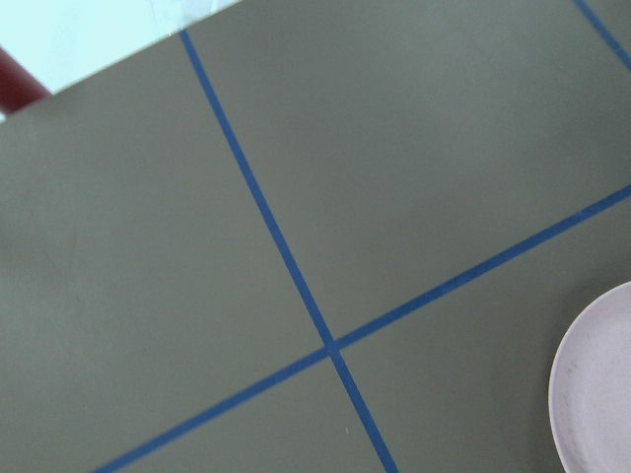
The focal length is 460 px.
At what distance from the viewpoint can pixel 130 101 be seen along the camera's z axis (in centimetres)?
51.7

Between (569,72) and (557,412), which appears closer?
(557,412)

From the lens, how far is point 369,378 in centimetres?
41.5

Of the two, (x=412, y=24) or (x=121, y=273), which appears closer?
(x=121, y=273)

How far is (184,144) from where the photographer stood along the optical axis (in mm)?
496

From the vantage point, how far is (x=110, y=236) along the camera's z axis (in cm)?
47.6

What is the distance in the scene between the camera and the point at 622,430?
0.38 m

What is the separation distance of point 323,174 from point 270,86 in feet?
0.40

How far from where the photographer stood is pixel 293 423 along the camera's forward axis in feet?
1.35

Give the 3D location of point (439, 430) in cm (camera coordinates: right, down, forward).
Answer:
(10.7, 16.6, 39.9)

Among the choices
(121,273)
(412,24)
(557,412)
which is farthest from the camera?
(412,24)

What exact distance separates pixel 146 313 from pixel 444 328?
285mm

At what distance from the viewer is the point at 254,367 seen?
0.43 m

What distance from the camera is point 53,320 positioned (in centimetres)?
45.7

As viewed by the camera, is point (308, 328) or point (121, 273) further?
point (121, 273)

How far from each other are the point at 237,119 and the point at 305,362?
265 millimetres

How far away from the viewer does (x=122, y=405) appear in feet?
1.41

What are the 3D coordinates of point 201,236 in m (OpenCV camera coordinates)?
(-0.116, -0.003, 0.466)

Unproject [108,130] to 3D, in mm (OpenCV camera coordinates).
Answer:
(-230, -121, 510)

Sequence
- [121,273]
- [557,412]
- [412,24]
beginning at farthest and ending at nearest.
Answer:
[412,24] > [121,273] > [557,412]

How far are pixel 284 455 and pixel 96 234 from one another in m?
0.29

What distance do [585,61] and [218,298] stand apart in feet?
1.47

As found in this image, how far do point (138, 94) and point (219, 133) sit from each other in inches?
4.39
